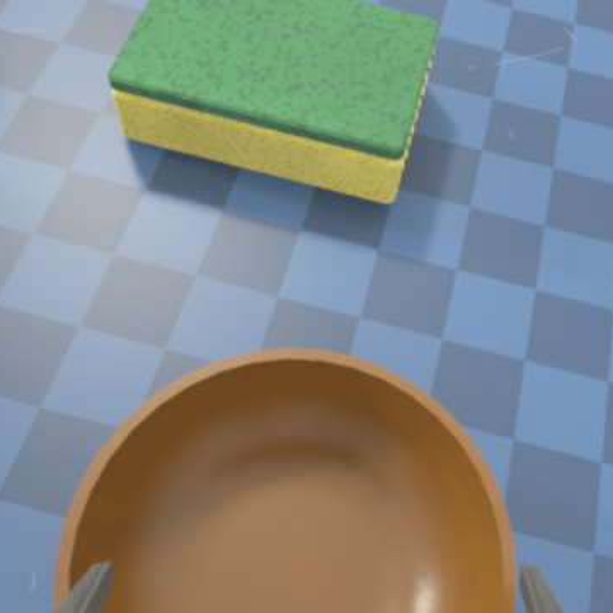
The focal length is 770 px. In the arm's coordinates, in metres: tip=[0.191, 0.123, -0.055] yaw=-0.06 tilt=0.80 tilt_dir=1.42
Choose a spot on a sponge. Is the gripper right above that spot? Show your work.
Sponge: pixel (280, 87)
Going straight down, the gripper lands at: (310, 596)
Error right in the picture ≈ -0.017 m
Error up in the picture ≈ 0.144 m
Picture right, in the arm's axes = (cos(yaw), sin(yaw)) = (cos(-0.06), sin(-0.06)) = (0.998, -0.060)
Picture up, in the arm's axes = (-sin(yaw), cos(yaw)) = (0.060, 0.998)
Move = error right * picture right + error up * picture up = -0.017 * (0.998, -0.060) + 0.144 * (0.060, 0.998) = (-0.008, 0.145) m
New position = tip + move = (0.191, 0.123) + (-0.008, 0.145) = (0.183, 0.268) m
Distance to move = sqrt((-0.008)^2 + 0.145^2) = 0.145 m
Lined up (within 0.02 m)? 0.145 >= 0.02, so no
